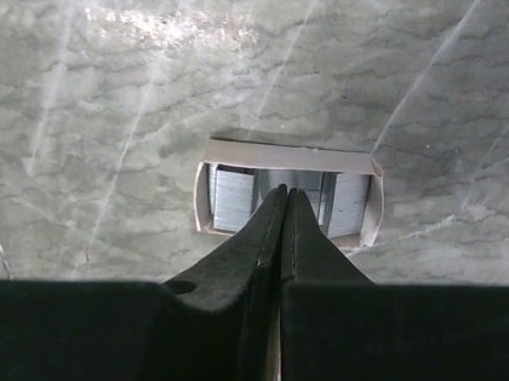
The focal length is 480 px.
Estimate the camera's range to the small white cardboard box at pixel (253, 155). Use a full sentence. Looking through the camera, the small white cardboard box is about 0.157 m away.
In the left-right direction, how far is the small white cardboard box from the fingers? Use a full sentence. Lining my fingers up with the small white cardboard box takes a sideways move of 0.011 m to the left.
